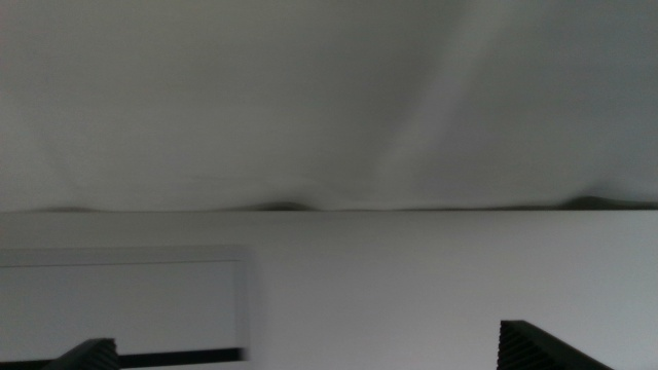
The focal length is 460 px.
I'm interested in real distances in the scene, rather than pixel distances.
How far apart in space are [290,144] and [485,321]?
260 millimetres

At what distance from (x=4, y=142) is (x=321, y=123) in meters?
0.222

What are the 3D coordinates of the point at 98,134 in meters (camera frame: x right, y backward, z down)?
(-0.164, -0.326, -0.037)

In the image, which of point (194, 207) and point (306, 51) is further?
point (194, 207)

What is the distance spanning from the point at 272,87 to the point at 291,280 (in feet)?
0.723

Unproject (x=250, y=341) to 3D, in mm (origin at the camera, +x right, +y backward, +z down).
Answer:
(-76, -427, 141)

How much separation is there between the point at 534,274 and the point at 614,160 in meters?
0.137

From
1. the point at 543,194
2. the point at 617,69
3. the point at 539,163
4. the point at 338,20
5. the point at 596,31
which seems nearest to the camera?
the point at 338,20

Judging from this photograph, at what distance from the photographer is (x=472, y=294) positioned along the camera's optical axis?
0.466 meters

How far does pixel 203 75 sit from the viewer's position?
28.5 cm

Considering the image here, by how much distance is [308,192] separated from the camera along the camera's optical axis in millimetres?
455

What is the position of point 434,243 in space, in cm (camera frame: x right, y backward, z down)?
(10.5, -48.8, 5.8)

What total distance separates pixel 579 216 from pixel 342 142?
1.008ft

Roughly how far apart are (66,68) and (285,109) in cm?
13.3

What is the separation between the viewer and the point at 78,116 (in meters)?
0.306

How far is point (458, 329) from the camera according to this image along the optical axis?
0.448 meters

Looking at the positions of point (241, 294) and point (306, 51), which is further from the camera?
point (241, 294)

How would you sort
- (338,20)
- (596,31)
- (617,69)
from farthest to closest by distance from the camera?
1. (617,69)
2. (596,31)
3. (338,20)

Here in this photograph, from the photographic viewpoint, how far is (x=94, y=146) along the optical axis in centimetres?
33.9

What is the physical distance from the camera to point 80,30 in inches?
9.69

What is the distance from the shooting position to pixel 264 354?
1.390ft

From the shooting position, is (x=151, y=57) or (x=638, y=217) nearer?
(x=151, y=57)

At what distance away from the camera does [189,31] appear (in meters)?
0.255
